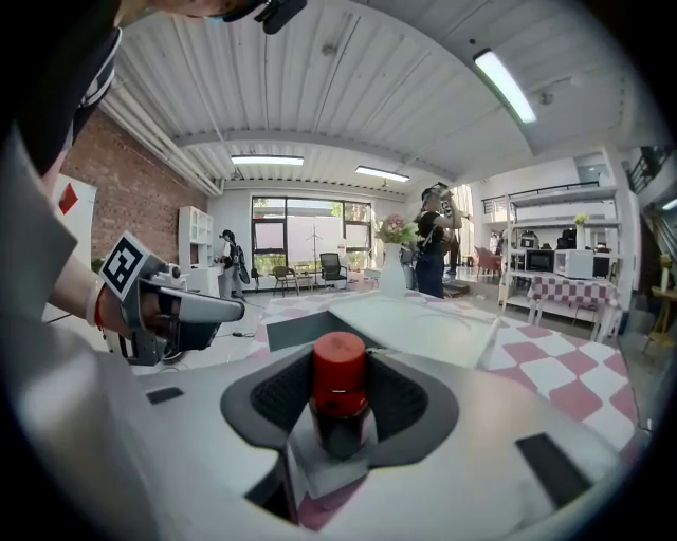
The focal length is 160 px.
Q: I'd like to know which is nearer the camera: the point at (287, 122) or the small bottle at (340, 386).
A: small bottle at (340, 386)
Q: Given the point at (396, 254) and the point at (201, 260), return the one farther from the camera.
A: point at (201, 260)
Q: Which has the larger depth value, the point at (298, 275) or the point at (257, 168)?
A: point at (298, 275)
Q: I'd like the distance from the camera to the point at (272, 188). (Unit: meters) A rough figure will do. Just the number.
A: 3.8
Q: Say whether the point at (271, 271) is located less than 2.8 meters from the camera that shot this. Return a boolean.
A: false
